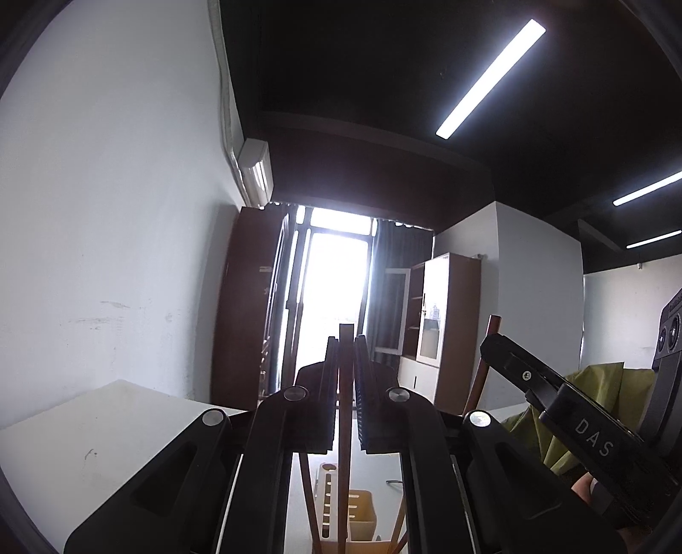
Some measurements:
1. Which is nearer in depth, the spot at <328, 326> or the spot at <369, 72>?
the spot at <369, 72>
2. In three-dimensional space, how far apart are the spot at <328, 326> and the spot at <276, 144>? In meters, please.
2.32 m
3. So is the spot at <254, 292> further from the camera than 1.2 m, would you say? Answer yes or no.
yes
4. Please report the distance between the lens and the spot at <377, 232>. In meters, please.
3.45 m
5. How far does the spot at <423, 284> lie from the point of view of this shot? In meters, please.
2.81 m
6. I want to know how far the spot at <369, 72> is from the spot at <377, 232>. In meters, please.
2.13 m
